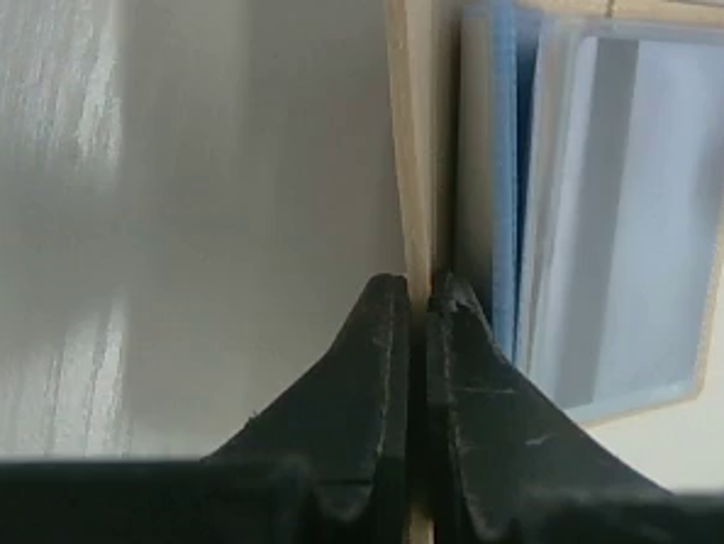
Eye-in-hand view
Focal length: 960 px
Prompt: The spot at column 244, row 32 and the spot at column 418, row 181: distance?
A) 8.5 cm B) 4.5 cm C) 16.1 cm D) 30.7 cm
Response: B

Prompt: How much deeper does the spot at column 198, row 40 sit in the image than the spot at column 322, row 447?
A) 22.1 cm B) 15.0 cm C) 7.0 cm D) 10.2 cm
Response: C

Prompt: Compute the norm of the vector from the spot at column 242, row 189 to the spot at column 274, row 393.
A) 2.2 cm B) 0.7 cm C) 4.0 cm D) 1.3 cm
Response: C

